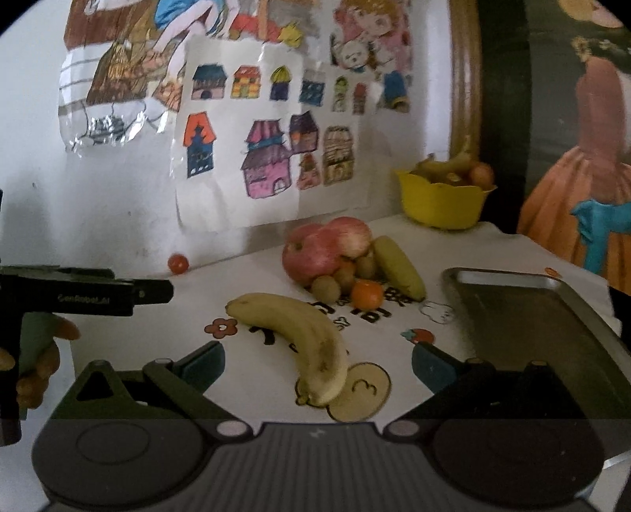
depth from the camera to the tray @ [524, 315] About 28.0 cm.
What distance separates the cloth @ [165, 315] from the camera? About 27.0 cm.
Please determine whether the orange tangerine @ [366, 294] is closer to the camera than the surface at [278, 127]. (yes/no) Yes.
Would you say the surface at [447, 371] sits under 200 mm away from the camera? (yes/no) Yes.
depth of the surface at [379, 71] About 47.1 cm.
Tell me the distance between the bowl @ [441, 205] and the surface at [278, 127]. About 32.3 cm.
